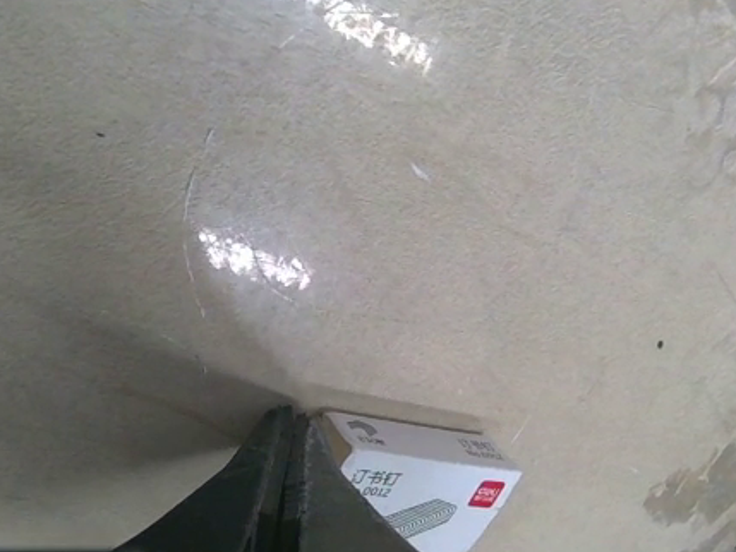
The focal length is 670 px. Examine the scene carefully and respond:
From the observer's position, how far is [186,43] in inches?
4.21

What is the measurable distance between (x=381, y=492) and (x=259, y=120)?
8.5 cm

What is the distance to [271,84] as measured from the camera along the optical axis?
116 mm

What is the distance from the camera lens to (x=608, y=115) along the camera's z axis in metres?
0.152

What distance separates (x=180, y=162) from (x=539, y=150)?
0.252 feet

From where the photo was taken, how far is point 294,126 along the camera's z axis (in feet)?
0.397

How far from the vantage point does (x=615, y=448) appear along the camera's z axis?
213 mm

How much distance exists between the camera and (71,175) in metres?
0.107

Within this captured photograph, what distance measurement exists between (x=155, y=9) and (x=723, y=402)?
216mm

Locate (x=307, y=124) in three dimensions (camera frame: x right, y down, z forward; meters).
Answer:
(-0.011, -0.027, 0.122)

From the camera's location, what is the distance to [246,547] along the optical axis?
74 mm

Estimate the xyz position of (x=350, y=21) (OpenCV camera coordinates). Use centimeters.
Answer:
(-0.3, -4.4, 11.8)

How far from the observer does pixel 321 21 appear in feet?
0.378

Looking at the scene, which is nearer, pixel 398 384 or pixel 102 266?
pixel 102 266

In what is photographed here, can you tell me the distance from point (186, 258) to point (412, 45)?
0.186 feet

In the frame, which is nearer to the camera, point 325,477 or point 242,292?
point 325,477

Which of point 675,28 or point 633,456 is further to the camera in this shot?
point 633,456

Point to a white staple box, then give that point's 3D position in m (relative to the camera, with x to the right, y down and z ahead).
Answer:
(429, 486), at (0.015, 0.050, 0.156)
